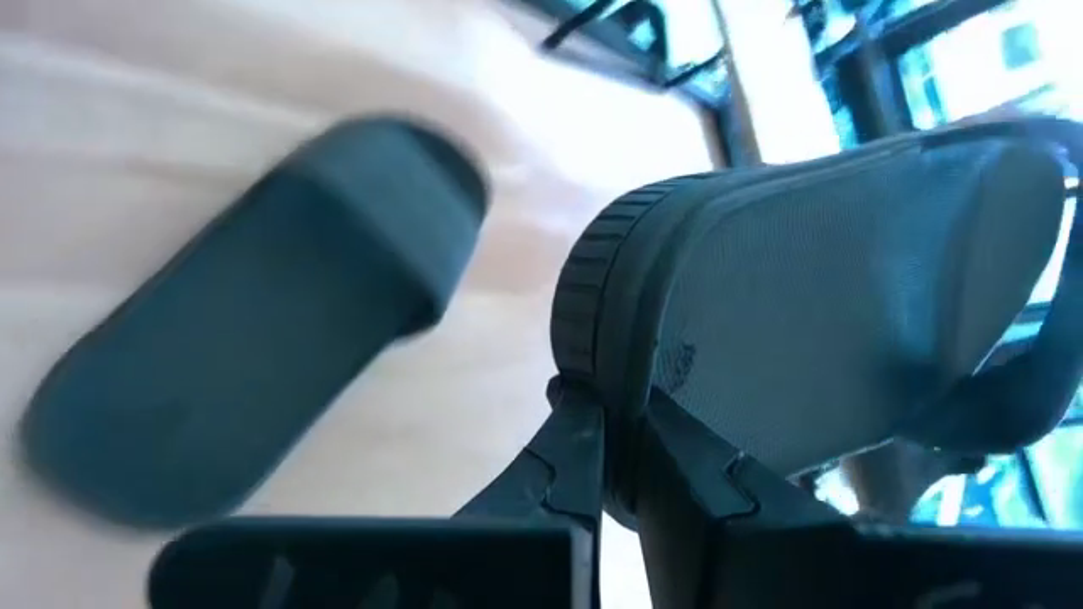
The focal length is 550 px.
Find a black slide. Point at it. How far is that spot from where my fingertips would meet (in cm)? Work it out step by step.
Where the fingertips would meet: pixel (597, 405), depth ≈ 11.0 cm
Black slide: pixel (178, 403), depth ≈ 18.2 cm
Forward = object depth - fingertip depth = 18.2 - 11.0 = 7.2 cm
Right of the fingertips ≈ -13.3 cm
Down from the fingertips ≈ 1.2 cm
Distance = √(forward² + right² + down²) = √(7.2² + (-13.3)² + 1.2²) = 15.2 cm
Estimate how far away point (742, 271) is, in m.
0.136
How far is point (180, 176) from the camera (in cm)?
22.7
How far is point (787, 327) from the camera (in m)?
0.150
